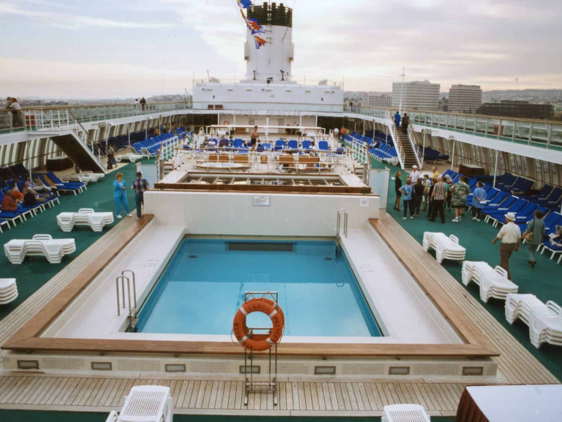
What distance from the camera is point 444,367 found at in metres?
5.54

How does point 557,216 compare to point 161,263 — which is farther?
point 557,216

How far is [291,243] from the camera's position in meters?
12.0

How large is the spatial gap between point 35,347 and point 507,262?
743 centimetres

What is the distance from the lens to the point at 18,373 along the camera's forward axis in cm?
534

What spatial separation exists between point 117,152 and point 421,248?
19.2 meters

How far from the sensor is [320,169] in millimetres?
15279

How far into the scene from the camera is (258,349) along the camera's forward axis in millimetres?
5061

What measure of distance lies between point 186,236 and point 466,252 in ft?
22.1

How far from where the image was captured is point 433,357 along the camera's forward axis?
217 inches

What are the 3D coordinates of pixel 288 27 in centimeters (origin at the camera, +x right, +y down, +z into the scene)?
(64, -1527, 3795)

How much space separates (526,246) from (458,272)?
105 inches

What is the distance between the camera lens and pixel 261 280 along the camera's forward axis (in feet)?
32.8

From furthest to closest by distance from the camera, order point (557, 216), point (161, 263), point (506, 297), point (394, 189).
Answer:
point (394, 189), point (557, 216), point (161, 263), point (506, 297)

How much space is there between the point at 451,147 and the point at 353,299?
1698cm

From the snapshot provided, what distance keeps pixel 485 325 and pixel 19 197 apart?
1200 centimetres

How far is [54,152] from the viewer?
68.7 ft

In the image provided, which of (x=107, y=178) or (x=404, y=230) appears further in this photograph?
(x=107, y=178)

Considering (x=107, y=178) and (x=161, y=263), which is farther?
(x=107, y=178)

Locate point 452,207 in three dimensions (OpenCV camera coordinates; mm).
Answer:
(5256, -102, 14196)

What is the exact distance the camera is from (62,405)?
4808 mm

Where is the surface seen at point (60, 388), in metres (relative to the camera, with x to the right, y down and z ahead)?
(-2.51, 2.01, 5.10)

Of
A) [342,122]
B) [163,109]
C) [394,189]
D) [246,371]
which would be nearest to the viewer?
[246,371]
